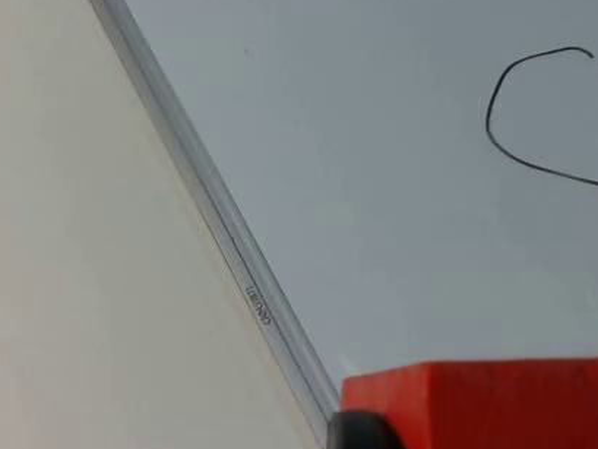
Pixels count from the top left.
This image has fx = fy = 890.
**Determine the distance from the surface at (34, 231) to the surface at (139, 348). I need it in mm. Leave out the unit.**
85

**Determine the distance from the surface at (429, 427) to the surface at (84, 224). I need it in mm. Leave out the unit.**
373

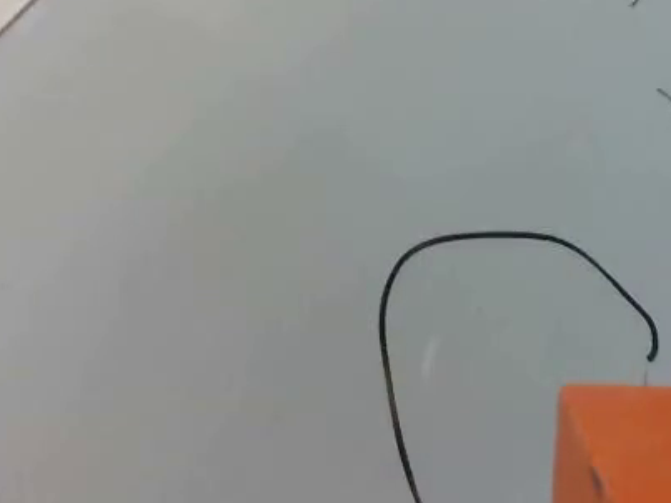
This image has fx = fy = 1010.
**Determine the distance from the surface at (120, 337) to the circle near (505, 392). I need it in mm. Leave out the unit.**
118

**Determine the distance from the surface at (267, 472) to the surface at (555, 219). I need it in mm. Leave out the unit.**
123

